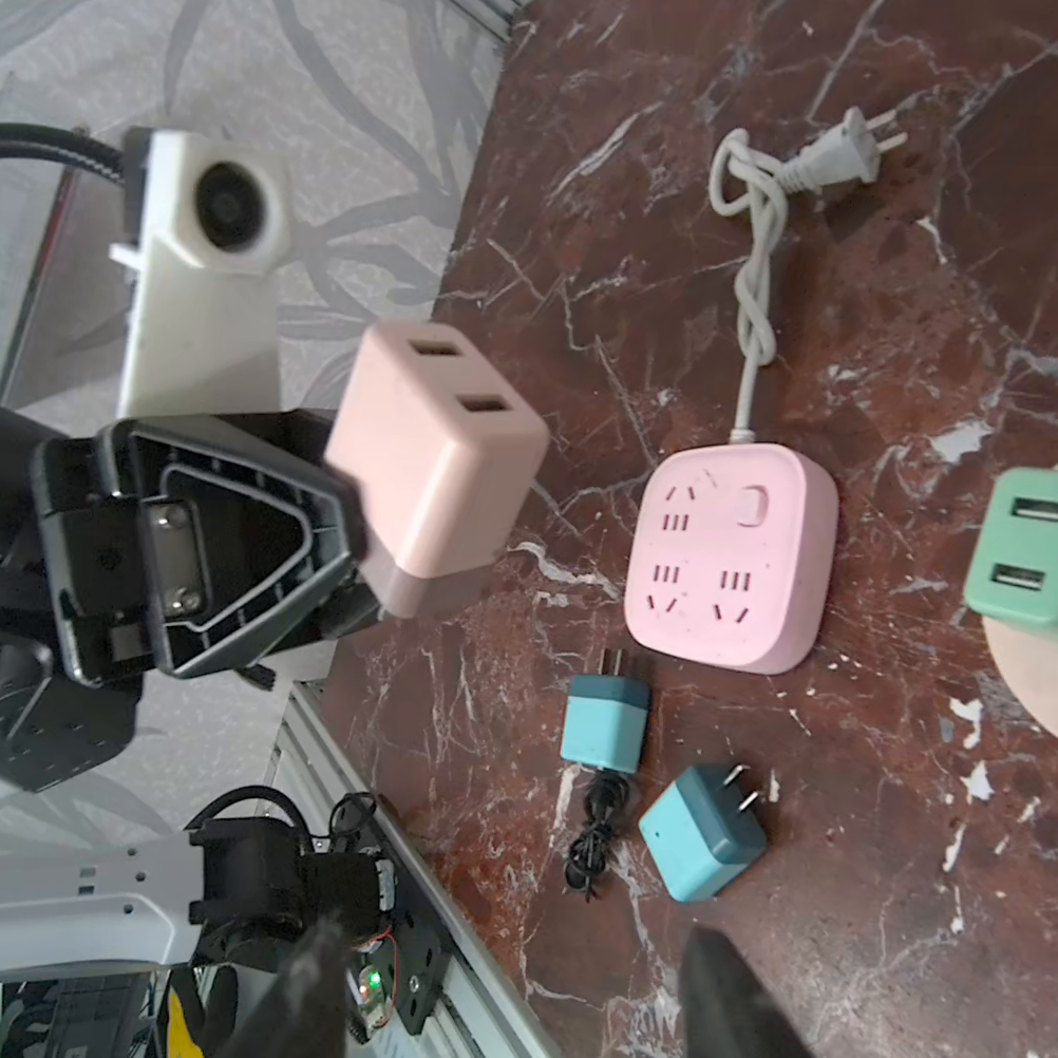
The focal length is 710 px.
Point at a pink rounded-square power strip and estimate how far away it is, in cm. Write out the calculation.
Pixel: (737, 526)
Opposite edges: (711, 663), (754, 444)
Apparent span = √((754 − 711)² + (663 − 444)²) = 223 px
Actual span ≈ 9.8 cm
Depth = focal length × actual span / apparent span = 710 × 9.8 / 223 = 31.2 cm
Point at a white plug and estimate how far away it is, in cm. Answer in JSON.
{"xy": [843, 156], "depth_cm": 33.5}
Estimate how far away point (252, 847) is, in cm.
48.4
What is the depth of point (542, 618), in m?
0.48
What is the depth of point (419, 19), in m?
0.75
